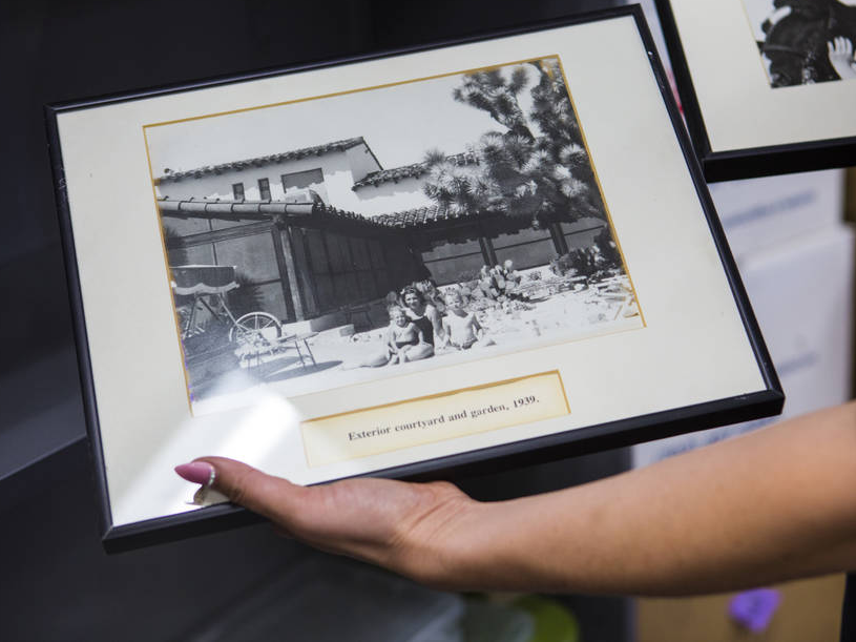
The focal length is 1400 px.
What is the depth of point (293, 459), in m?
0.718
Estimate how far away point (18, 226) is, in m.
0.968
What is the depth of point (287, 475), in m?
0.714
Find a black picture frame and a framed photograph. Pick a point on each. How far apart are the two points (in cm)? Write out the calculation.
Black picture frame: at (437, 463), depth ≈ 71.3 cm
Framed photograph: at (396, 271), depth ≈ 76.8 cm
Offset across the image ≈ 10.0 cm
Depth offset = 76.8 - 71.3 = 5.5 cm
Straight-line distance = √(offset across the image² + depth offset²) = √(10.0² + 5.5²) = 11.4 cm
